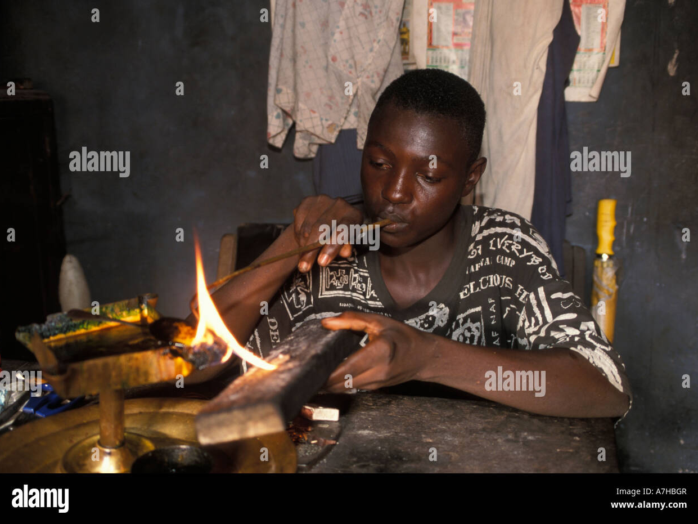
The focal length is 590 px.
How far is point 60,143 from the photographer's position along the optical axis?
3884mm

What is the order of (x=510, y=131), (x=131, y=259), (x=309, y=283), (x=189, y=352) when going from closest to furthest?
(x=189, y=352)
(x=309, y=283)
(x=510, y=131)
(x=131, y=259)

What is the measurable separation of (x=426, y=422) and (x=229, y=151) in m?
2.70

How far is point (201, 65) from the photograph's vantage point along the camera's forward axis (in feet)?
12.1

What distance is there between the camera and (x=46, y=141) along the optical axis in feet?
12.0

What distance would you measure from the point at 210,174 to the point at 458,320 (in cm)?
229

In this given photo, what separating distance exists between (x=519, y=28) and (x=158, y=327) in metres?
2.40

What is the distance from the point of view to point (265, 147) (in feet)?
12.2

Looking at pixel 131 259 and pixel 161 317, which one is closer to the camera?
pixel 161 317

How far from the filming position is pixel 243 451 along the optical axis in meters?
1.30

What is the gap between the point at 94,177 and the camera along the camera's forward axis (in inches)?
155

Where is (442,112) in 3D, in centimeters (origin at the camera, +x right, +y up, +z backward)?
(29, 46, -181)

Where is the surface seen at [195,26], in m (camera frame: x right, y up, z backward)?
(-0.95, 1.45, -3.64)

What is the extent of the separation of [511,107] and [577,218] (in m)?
0.93

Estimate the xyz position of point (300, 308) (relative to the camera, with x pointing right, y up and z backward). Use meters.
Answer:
(-0.18, -0.17, -2.19)

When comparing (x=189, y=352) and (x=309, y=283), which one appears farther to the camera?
(x=309, y=283)

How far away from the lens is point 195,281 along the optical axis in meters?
4.06

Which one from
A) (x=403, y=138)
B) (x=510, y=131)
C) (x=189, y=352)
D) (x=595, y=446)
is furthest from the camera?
(x=510, y=131)

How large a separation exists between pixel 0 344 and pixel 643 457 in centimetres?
393

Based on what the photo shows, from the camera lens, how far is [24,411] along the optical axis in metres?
1.51

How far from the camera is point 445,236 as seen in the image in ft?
6.91

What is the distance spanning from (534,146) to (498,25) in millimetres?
611

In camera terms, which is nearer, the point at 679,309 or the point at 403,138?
the point at 403,138
